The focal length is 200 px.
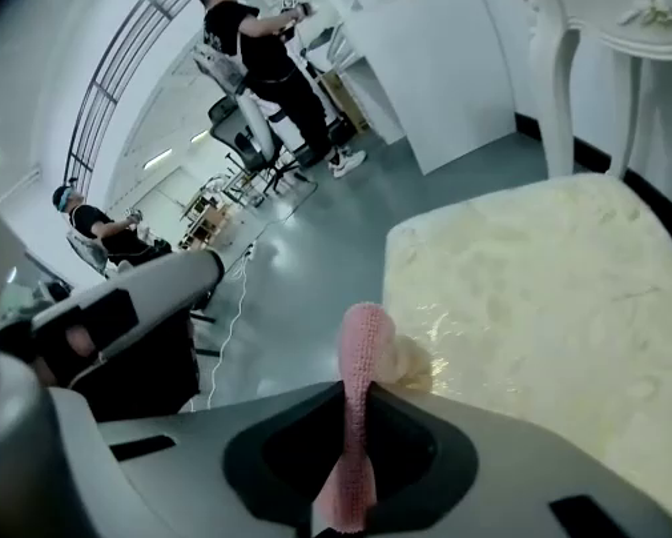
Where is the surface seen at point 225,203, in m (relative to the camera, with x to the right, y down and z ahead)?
(-2.322, -1.392, 3.948)

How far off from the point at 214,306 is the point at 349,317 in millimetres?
1818

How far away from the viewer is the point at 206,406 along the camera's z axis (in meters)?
0.932

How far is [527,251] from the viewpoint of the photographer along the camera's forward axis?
0.097 metres

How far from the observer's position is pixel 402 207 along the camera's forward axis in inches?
34.18

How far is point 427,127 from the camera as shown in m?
0.729

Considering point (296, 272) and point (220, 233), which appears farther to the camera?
point (220, 233)

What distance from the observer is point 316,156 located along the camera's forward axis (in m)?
2.025

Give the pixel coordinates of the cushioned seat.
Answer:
(563, 313)

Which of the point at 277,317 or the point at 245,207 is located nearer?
the point at 277,317

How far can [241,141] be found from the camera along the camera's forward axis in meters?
1.869

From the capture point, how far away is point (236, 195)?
3.343 m

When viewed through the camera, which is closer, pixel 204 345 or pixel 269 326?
pixel 269 326

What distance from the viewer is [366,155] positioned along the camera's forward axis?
1435 millimetres

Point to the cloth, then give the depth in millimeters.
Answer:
(363, 340), 97 millimeters

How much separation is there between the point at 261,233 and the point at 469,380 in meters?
1.897

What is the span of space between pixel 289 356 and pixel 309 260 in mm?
498

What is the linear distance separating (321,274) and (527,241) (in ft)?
2.862

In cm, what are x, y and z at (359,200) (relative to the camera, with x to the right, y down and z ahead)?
(13.1, -39.1, 111.1)
